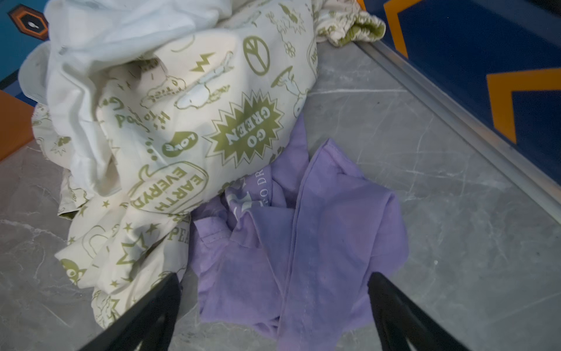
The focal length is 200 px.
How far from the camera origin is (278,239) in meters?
0.16

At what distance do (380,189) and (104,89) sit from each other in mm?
246

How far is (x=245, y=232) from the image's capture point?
16.9 cm

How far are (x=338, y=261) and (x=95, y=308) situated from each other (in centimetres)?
21.6

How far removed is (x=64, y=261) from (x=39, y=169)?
1.015ft

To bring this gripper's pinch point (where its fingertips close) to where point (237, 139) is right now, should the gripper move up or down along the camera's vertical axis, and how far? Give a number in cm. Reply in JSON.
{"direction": "up", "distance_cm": 7.4}

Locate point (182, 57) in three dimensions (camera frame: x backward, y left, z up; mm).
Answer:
(-179, 83, 96)

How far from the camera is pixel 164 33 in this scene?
0.560 feet

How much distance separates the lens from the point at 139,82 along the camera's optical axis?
20.7cm

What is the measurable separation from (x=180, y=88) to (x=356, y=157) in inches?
7.85

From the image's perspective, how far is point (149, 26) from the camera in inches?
6.94

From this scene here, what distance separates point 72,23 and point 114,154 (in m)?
0.27

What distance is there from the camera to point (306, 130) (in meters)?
0.24

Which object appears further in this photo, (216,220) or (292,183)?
(292,183)

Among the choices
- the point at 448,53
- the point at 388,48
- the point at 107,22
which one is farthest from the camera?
the point at 388,48

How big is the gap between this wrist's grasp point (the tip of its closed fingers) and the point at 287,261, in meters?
0.07

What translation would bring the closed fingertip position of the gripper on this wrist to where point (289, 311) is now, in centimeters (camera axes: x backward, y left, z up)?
(-5.2, -1.3, -4.8)

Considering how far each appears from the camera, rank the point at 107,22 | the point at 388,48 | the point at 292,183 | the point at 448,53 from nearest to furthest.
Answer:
the point at 292,183
the point at 448,53
the point at 107,22
the point at 388,48

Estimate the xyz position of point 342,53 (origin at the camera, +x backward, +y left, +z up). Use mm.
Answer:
(-272, -95, 150)

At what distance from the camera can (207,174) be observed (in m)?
0.15

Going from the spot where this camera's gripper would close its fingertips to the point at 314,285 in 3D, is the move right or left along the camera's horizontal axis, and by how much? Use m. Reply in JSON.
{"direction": "right", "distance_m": 0.032}

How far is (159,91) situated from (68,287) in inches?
10.57

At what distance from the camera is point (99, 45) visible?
5.74 inches

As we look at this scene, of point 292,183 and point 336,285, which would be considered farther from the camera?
point 292,183

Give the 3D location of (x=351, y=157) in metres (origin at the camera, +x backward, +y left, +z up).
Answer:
(-0.220, -0.087, 0.013)

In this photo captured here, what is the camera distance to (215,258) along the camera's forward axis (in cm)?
17.3

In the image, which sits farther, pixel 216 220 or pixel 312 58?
pixel 312 58
